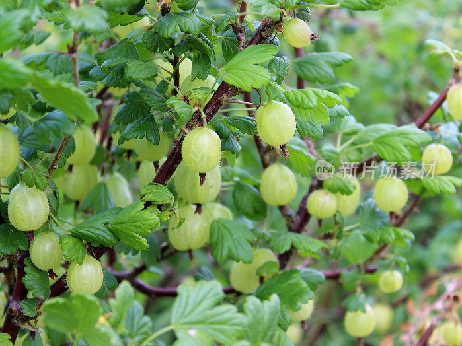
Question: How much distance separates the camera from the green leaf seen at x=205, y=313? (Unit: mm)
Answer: 258 millimeters

